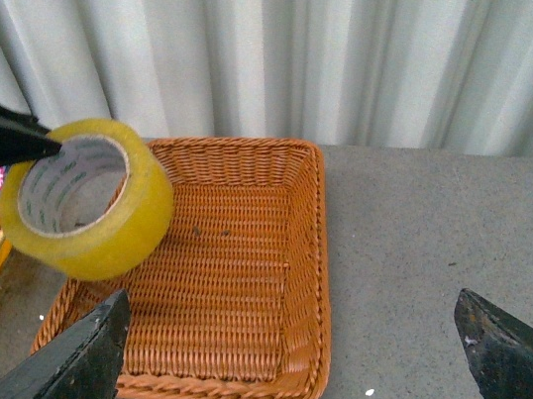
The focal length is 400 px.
1. How far does the camera sit from the tape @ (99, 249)? Round it. Answer in a sentence.
The tape sits about 0.25 metres away.
2. How far apart sideways are the gripper tips and the tape, and in what direction? Round it. Tell me briefly.
Around 0.11 metres left.
